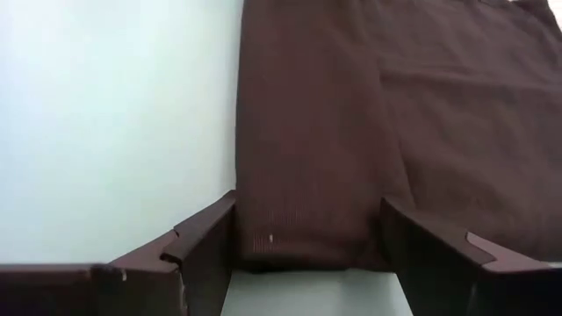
Q: How much further from the camera does the spot at (405,90) appear to be than the spot at (471,193)? I need it in meters. Leave out the unit.
A: 0.022
Q: How much further from the camera does the spot at (299,52) appear to be than the spot at (353,176)? I need it in meters. Leave out the unit.
A: 0.023
Q: I want to know how far the spot at (447,145) is from the camera. I need it in meters. Leave out the unit.
A: 0.146
